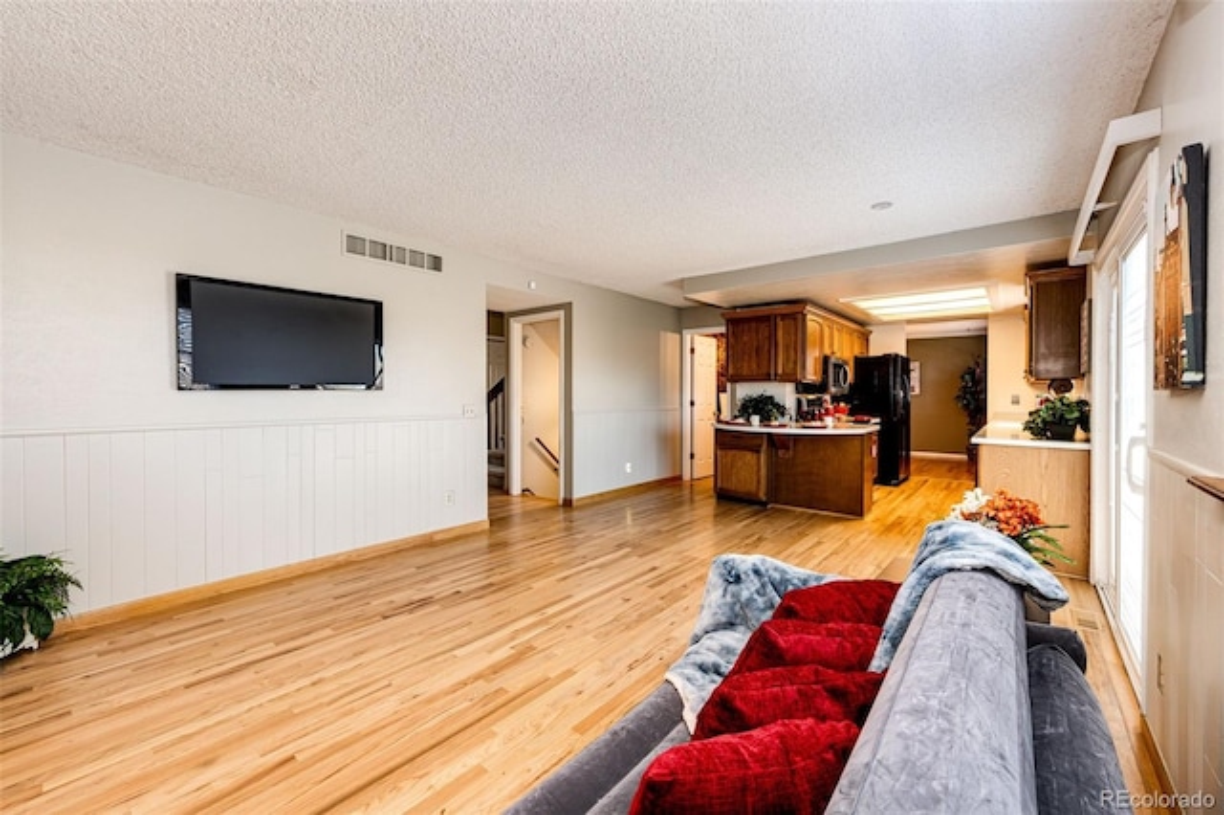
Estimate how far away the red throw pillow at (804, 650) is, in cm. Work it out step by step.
Edge pixels: (744, 646), (878, 643)
Real span: about 31.0 cm
Span in the image = sqrt((878 - 744)^2 + (646 - 643)^2) = 134 px
Focal length: about 540 px
Depth = focal length * real span / span in the image = 540 * 31.0 / 134 = 124.9 cm
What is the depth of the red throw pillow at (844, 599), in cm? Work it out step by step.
Edge pixels: (782, 596), (892, 603)
Real span: about 32.6 cm
Span in the image = sqrt((892 - 782)^2 + (603 - 596)^2) = 110 px
Depth = focal length * real span / span in the image = 540 * 32.6 / 110 = 160.0 cm
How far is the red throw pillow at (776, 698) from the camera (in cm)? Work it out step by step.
Edge pixels: (702, 708), (878, 691)
Real span: about 31.1 cm
Span in the image = sqrt((878 - 702)^2 + (708 - 691)^2) = 177 px
Depth = focal length * real span / span in the image = 540 * 31.1 / 177 = 94.9 cm
